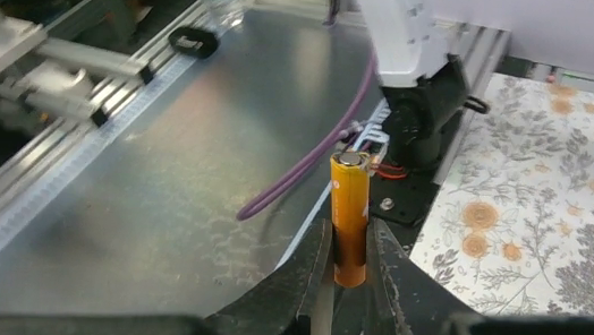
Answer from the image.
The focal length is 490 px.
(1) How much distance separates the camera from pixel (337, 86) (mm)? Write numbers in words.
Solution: seven hundred thirty-eight millimetres
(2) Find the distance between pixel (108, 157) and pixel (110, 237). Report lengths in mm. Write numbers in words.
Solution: one hundred forty-five millimetres
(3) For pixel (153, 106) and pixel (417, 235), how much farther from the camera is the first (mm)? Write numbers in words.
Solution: two hundred forty-two millimetres
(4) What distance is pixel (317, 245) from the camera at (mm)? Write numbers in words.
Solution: one hundred sixteen millimetres
